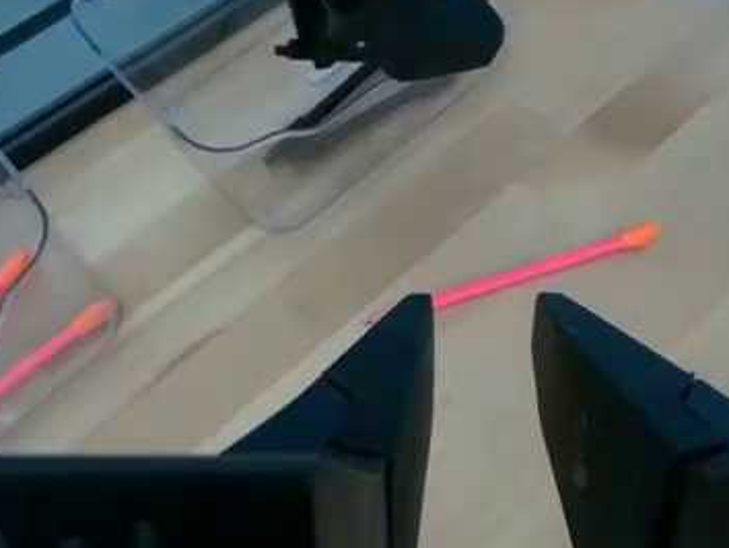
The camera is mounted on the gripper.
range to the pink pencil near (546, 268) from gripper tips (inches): 12
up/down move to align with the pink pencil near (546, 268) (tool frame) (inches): 4 down
